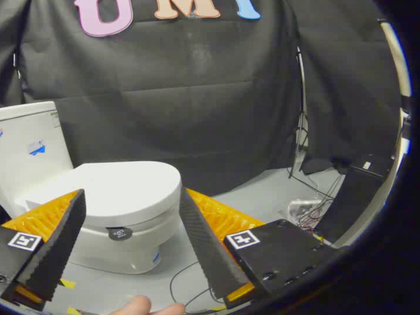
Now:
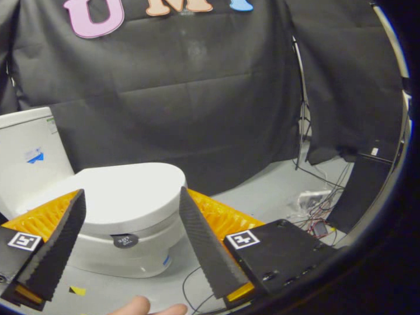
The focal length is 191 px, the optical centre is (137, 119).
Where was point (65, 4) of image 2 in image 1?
[76, 1]
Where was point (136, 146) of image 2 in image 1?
[135, 145]
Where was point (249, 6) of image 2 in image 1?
[256, 15]
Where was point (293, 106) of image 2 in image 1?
[292, 115]
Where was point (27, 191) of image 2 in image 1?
[26, 182]
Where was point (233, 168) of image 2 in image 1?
[228, 172]
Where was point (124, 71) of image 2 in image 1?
[129, 71]
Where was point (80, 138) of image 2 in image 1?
[81, 133]
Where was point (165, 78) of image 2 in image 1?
[168, 80]
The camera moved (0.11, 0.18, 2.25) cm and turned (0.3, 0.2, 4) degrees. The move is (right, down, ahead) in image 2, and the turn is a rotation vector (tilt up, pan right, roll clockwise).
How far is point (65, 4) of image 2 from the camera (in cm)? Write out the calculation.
Match in image 1: (76, 1)
Lens distortion: too large to triangulate
Estimated depth ≈ 73.3 cm
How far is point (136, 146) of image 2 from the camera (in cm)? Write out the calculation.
Match in image 1: (135, 145)
Lens distortion: too large to triangulate
Estimated depth ≈ 84.1 cm
